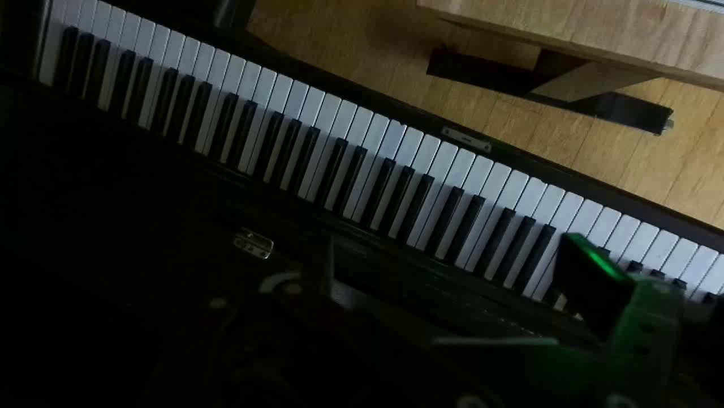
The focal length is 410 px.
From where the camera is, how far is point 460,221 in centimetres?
53.8

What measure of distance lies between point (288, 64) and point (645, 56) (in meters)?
0.435

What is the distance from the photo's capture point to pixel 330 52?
1.329 m

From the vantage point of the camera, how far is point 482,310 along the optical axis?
19.85 inches

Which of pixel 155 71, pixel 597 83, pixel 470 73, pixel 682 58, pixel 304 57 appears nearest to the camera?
pixel 682 58

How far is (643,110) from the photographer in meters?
1.173

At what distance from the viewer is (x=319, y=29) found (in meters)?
1.318

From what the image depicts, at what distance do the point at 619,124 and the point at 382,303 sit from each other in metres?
1.072

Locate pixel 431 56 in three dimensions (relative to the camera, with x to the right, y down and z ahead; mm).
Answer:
(196, -434, 1209)

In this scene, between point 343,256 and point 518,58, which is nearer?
point 343,256

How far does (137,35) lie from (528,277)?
0.622 meters

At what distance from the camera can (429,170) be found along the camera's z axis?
53.6cm

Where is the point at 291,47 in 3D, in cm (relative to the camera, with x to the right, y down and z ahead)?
(-23.7, -51.4, 135.1)

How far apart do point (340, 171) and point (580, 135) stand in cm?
99.6

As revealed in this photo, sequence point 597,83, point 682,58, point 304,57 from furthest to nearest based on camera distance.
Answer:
point 304,57 > point 597,83 > point 682,58

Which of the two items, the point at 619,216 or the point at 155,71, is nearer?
the point at 619,216

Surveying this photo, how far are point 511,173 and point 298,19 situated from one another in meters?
1.052

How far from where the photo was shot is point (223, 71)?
0.563 metres

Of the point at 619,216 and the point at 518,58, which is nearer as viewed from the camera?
the point at 619,216

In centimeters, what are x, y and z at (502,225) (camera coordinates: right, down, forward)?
(17.6, 2.5, 52.7)

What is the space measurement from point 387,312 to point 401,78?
3.281ft

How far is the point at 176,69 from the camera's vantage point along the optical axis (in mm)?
572

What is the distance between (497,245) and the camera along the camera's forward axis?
20.96 inches
